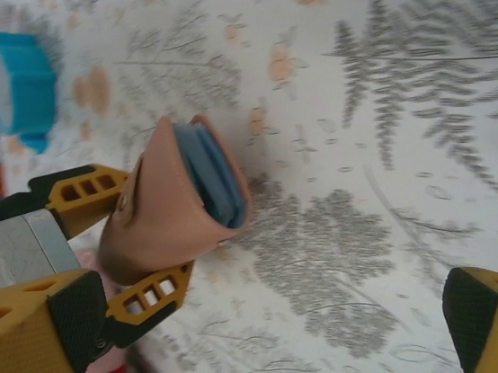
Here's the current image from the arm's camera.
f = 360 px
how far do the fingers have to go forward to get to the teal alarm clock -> 29.5 cm
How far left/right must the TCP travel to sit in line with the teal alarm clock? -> 26.2 cm left
